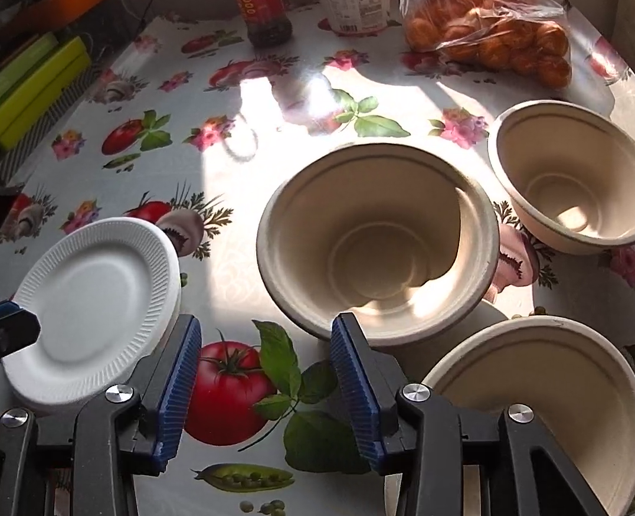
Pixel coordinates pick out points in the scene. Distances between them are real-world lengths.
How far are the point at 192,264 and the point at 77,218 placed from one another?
0.18 meters

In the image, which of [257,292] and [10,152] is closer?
[257,292]

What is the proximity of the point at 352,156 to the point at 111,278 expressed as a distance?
0.21 metres

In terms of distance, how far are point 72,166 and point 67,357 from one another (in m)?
0.29

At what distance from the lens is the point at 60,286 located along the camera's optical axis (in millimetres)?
261

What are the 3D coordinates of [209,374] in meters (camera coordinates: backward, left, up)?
(-0.214, 0.066, -0.074)

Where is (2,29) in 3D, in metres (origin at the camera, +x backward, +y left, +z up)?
(-0.443, 0.674, 0.497)

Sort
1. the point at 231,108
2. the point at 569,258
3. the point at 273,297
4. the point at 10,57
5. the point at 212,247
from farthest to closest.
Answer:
the point at 10,57, the point at 231,108, the point at 212,247, the point at 569,258, the point at 273,297

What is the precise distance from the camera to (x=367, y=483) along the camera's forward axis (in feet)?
0.54

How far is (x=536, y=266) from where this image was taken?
0.21 metres

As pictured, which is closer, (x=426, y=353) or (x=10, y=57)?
(x=426, y=353)

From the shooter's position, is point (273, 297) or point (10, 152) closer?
point (273, 297)

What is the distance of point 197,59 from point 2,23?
528 millimetres

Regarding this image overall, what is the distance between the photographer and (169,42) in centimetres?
54.1

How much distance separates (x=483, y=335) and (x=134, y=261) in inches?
9.77

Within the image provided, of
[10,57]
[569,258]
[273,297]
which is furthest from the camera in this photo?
[10,57]

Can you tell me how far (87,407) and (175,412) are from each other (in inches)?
0.90

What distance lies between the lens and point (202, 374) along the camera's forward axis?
0.21 meters

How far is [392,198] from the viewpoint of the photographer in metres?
0.23

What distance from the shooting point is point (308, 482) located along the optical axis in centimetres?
17.1

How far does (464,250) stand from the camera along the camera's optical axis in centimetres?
19.9

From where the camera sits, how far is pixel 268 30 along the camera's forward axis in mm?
426

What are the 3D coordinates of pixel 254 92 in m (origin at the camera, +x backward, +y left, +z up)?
(-0.378, 0.069, 0.187)
